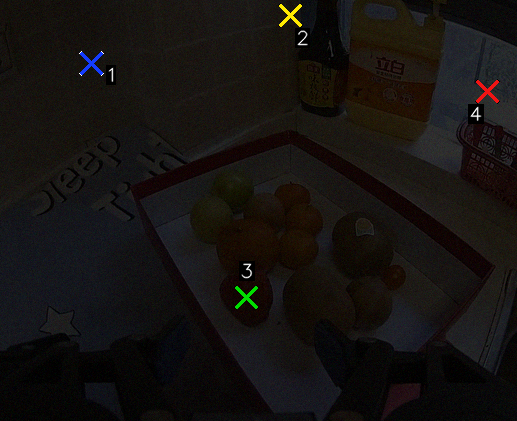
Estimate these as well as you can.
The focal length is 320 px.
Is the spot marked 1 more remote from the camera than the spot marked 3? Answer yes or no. Yes
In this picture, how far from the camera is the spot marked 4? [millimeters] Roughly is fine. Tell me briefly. Approximately 429 millimeters.
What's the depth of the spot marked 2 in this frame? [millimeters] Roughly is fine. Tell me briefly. The depth is 460 millimeters.
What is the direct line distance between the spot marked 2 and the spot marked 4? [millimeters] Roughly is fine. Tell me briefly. Best guess: 357 millimeters.
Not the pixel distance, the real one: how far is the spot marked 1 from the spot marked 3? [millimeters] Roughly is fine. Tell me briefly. About 452 millimeters, straight-line.
